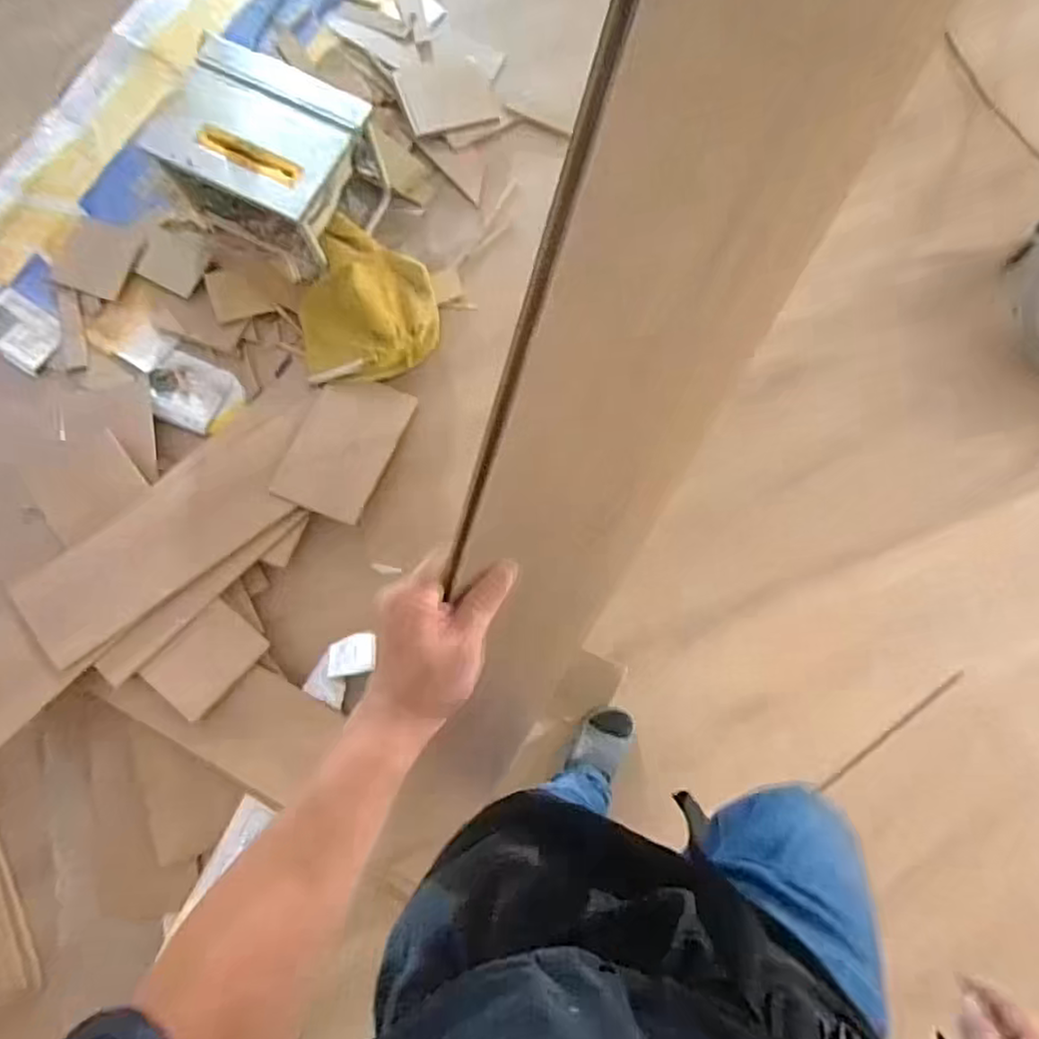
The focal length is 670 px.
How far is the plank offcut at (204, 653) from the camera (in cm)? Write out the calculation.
Edge pixels: (244, 617), (164, 700)
Actual size: about 23.6 cm
Size in the image = sqrt((244 - 164)^2 + (700 - 617)^2) = 115 px
Depth = focal length * actual size / size in the image = 670 * 23.6 / 115 = 137.5 cm
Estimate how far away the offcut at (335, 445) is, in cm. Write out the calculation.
Edge pixels: (376, 383), (312, 512)
Actual size: about 32.0 cm
Size in the image = sqrt((376 - 312)^2 + (512 - 383)^2) = 144 px
Depth = focal length * actual size / size in the image = 670 * 32.0 / 144 = 148.9 cm
